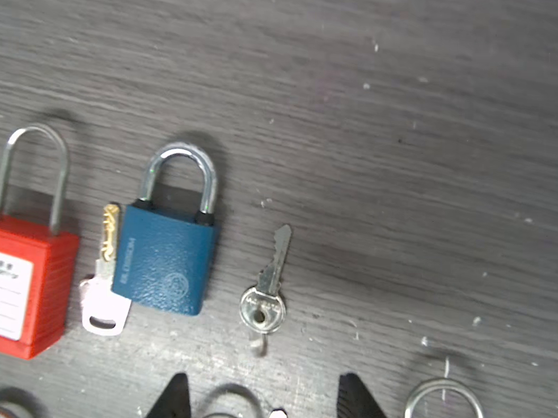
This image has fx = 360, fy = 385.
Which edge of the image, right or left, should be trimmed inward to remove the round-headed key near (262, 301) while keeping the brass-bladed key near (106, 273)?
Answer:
right
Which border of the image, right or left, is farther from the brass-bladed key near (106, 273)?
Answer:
right
